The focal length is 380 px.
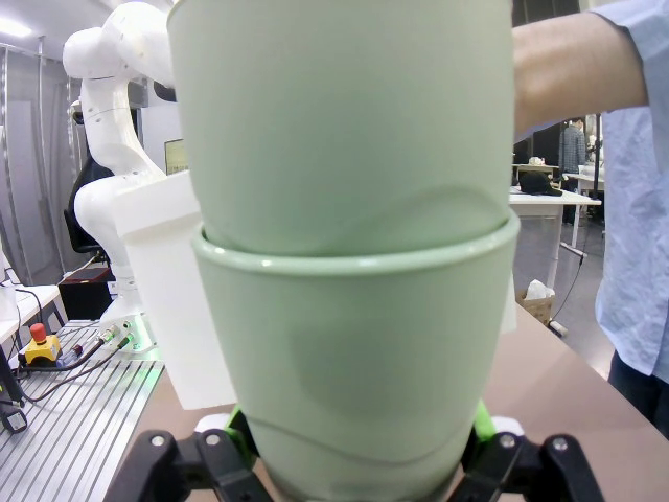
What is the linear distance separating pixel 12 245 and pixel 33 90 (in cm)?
162.6

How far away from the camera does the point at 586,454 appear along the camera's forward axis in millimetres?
292

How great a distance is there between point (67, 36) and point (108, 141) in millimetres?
4109

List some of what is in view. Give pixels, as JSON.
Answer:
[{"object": "mint cups", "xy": [351, 313]}]

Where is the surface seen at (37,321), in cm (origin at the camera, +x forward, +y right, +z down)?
(80.6, -84.0, 15.9)

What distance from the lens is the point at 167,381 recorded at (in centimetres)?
46.7

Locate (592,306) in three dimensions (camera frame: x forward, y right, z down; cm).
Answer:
(246.1, 202.8, 33.0)

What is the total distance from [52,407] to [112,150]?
534 mm

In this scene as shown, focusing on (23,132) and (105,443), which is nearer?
(105,443)

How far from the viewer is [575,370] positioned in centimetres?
42.9

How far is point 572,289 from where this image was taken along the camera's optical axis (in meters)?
2.800

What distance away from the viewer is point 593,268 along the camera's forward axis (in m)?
3.236

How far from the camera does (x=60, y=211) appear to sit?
3.409 m

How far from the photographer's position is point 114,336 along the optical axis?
74.0 centimetres

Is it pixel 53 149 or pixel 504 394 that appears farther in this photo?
pixel 53 149

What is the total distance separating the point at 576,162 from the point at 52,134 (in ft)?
19.377

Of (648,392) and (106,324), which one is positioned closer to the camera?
(648,392)

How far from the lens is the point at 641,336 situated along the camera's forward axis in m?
0.431
